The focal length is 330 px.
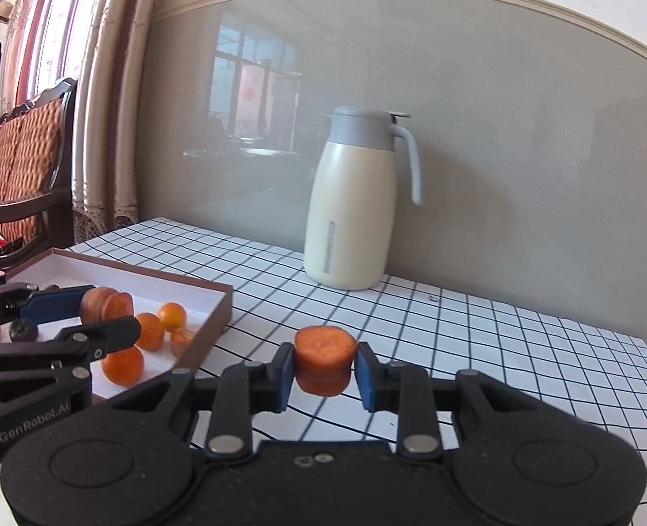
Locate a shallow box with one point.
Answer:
(200,312)

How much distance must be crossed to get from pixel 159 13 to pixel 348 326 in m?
0.920

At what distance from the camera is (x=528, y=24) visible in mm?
380

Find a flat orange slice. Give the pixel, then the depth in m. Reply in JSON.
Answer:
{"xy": [324, 356], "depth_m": 0.131}

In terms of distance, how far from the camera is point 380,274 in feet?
1.736

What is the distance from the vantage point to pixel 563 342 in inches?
16.29

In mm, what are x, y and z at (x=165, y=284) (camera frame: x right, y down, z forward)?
(-202, 27, 389)

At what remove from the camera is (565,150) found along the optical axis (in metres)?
0.429

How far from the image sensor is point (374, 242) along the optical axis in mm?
487

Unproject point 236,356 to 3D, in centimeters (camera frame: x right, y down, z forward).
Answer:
(-9.3, 9.9, 33.5)

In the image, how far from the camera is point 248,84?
0.602m

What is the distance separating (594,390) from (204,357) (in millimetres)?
488

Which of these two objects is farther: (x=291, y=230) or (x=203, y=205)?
(x=203, y=205)

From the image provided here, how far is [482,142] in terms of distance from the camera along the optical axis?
0.485 metres

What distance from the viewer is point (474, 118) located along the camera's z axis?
47.7 centimetres

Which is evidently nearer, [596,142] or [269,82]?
[596,142]

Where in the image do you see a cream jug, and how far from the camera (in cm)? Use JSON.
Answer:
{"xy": [354, 210], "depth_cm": 46.4}

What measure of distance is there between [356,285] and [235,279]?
0.187 meters

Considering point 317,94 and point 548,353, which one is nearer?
point 548,353

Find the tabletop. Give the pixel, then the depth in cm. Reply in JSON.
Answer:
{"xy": [488, 338], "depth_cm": 41.9}

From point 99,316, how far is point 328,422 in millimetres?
206
